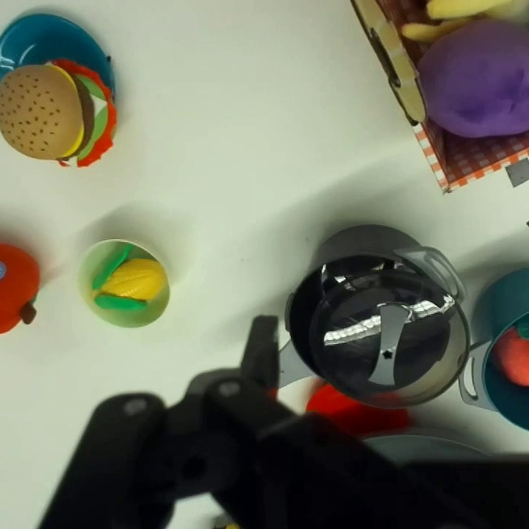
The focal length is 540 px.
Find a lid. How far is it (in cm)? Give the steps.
Location: (388, 335)
Edge pixels: (310, 338), (468, 338)
Apparent span = 468 - 310 = 158 px
Real span ≈ 11.2 cm
Distance from the camera = focal length × real span / apparent span = 540 × 11.2 / 158 = 38.3 cm
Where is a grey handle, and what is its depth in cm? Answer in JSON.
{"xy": [476, 399], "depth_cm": 41.0}
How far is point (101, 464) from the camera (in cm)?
9.3
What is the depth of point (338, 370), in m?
0.395
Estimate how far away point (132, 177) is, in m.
0.456
